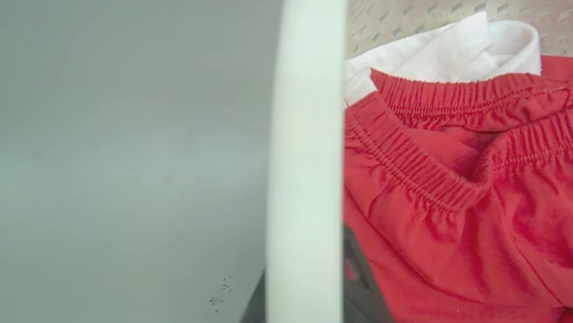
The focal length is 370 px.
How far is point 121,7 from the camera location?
350mm

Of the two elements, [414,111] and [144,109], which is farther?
[144,109]

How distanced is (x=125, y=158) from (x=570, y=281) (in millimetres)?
335

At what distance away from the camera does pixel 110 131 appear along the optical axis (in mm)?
345

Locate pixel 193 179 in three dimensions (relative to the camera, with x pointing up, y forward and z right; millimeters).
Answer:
(-17, 344, -83)

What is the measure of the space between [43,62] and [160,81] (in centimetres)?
9.9

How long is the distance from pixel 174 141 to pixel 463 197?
26.6 cm

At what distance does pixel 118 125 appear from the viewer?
34.6 cm

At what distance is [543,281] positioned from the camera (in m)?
0.151

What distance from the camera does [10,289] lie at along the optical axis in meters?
0.328

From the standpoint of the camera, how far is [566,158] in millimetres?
150

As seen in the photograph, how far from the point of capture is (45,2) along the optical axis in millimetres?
348

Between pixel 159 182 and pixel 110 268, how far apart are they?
87mm

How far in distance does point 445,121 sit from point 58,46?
333mm

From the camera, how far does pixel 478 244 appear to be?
150mm

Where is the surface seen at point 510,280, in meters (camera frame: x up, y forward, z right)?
(-0.052, 0.153, 0.100)

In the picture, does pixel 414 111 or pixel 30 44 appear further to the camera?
pixel 30 44

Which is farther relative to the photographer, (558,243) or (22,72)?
(22,72)

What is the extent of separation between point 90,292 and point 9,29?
9.31 inches

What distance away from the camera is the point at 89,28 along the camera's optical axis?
1.145 feet

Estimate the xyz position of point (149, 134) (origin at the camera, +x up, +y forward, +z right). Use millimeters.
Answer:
(22, 347, -120)
